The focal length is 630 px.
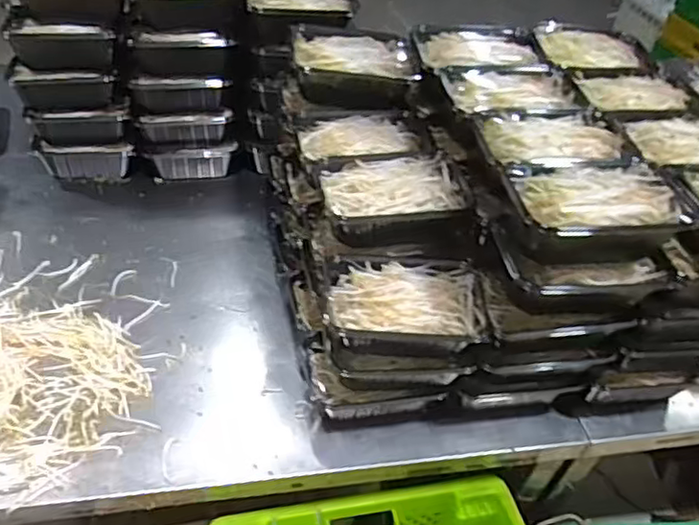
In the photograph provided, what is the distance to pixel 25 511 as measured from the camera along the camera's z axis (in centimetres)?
67.1

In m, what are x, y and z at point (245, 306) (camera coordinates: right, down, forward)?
(-0.161, 0.070, 0.954)

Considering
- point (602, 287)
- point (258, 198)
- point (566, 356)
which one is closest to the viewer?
point (602, 287)

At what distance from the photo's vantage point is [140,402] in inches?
31.30

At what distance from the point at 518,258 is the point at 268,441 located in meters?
0.38

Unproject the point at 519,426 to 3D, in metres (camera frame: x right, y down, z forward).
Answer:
(0.228, 0.223, 0.844)

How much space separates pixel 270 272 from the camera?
1021mm

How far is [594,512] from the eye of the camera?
50.33 inches

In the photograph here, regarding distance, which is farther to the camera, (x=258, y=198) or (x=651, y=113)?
(x=258, y=198)

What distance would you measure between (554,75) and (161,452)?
722 millimetres

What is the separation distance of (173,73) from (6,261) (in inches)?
16.23

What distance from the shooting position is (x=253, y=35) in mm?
1053

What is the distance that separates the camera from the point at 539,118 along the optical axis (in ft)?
2.63

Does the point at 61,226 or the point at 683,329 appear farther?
the point at 61,226

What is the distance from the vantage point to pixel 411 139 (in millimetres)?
873

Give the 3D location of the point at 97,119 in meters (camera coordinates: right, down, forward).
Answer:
(-0.441, -0.246, 1.094)

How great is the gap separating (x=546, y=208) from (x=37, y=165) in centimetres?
93.7

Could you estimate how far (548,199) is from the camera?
683 millimetres

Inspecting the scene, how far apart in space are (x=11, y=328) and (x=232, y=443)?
35.9cm

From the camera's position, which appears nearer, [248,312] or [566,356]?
[566,356]

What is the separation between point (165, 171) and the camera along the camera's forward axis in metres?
1.16

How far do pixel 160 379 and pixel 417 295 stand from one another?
372 mm

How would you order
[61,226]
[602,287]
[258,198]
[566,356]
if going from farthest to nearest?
[258,198], [61,226], [566,356], [602,287]
